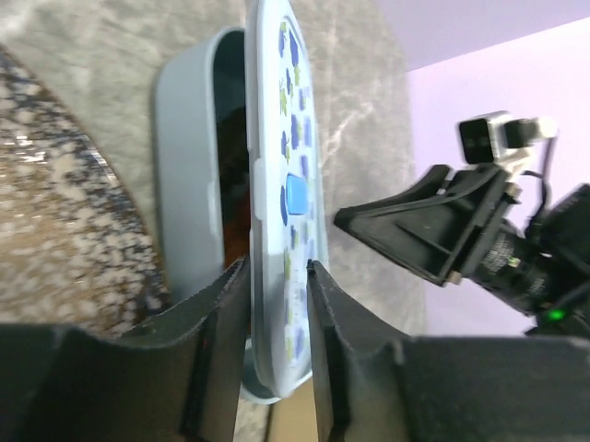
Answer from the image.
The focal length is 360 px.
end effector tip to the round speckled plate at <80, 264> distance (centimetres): 7.6
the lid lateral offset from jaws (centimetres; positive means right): 0.3
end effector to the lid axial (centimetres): 1.0
